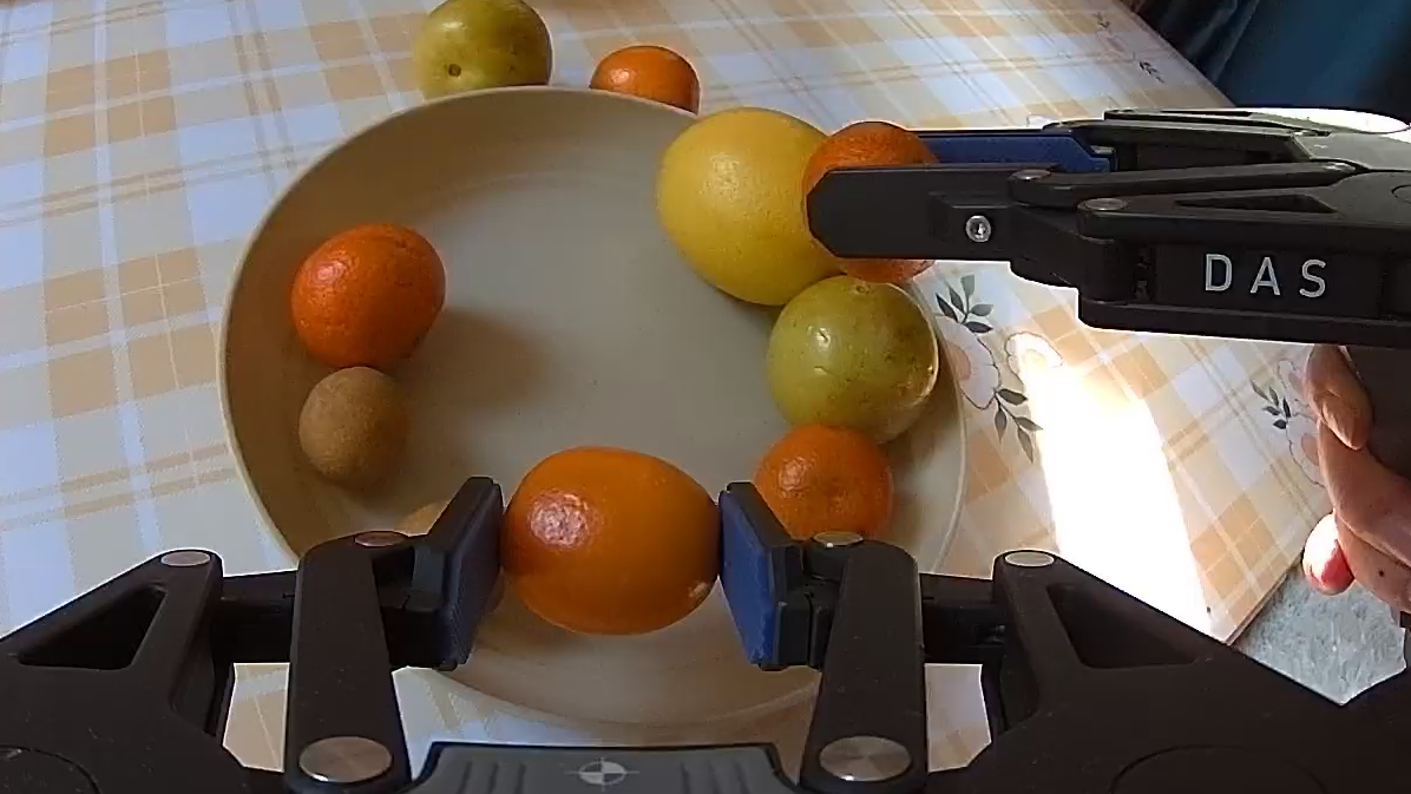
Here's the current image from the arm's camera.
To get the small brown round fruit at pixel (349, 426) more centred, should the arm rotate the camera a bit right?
No

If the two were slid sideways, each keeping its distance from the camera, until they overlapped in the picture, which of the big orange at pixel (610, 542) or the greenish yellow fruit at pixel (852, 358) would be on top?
The big orange

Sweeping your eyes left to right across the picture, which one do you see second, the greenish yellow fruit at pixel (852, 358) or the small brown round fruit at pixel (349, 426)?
The greenish yellow fruit

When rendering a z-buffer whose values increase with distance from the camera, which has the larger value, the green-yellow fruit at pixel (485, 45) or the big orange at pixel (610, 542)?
The green-yellow fruit

